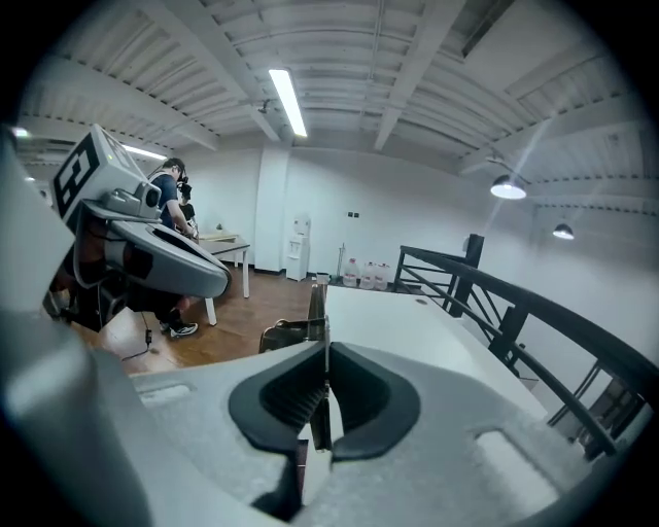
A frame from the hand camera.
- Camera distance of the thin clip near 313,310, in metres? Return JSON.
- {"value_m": 0.15}
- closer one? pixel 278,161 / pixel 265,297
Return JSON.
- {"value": "pixel 265,297"}
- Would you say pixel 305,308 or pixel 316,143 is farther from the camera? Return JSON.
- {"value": "pixel 316,143"}
